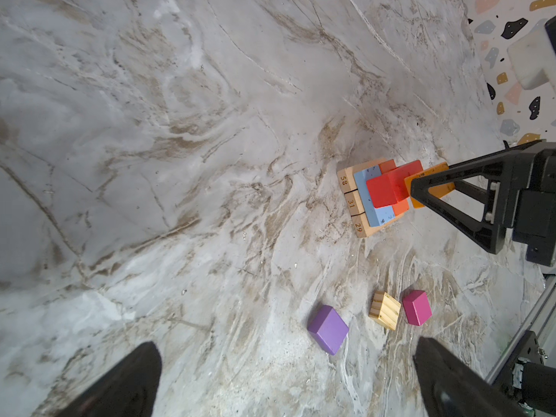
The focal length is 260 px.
The straight-line distance between the light blue block located at (x=379, y=216) and the red block located at (x=387, y=187) is four centimetres.
The estimated width of the purple cube located at (x=328, y=328) is three centimetres.
The magenta cube located at (x=415, y=302) sits thirty-two centimetres from the camera.
